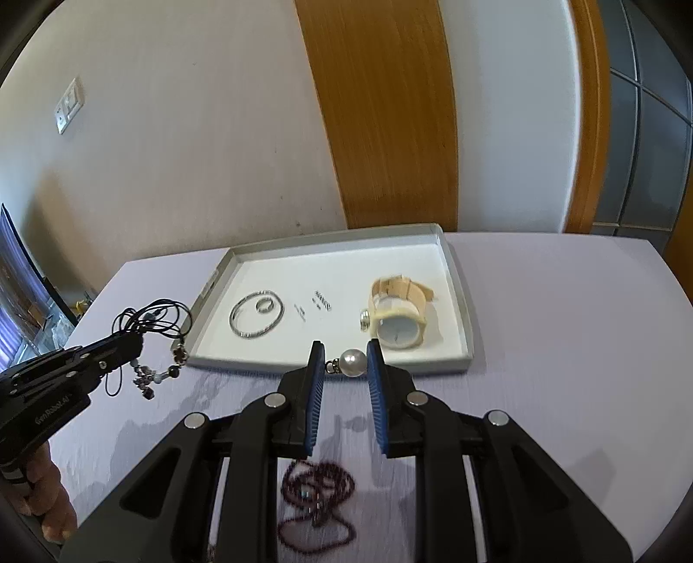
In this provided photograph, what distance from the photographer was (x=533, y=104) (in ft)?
0.72

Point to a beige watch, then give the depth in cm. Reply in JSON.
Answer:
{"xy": [398, 317], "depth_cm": 20.9}

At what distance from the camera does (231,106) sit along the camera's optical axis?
0.29m

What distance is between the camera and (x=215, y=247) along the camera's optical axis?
481 millimetres

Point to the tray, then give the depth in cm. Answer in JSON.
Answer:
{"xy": [441, 318], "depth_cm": 24.6}

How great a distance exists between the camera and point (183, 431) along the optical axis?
0.190 feet

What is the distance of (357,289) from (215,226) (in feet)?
1.04

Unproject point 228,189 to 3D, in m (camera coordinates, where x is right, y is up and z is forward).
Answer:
(-0.196, 0.153, 0.390)

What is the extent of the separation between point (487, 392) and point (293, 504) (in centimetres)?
17.4

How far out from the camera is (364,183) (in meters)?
0.34

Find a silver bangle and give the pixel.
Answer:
(256, 317)

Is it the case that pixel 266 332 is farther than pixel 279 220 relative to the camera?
No

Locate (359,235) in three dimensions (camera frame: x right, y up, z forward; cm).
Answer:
(1.6, 6.0, 34.0)

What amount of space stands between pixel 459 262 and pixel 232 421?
294 millimetres

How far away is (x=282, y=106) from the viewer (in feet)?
0.95

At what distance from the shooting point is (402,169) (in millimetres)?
316

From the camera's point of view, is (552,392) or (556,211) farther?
(556,211)

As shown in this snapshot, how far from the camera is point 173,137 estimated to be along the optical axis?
327 mm

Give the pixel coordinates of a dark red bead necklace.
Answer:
(317,506)

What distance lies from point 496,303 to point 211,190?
1.474 feet

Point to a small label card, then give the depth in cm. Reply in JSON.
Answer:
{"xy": [322, 300], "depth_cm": 29.4}

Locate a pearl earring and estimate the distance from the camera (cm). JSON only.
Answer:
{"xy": [353, 363], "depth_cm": 12.0}
